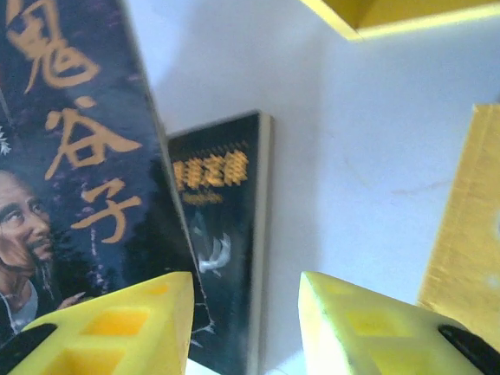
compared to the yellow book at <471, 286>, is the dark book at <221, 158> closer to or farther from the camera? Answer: farther
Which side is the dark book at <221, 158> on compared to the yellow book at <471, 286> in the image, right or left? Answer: left
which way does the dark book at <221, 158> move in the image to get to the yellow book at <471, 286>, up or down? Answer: down
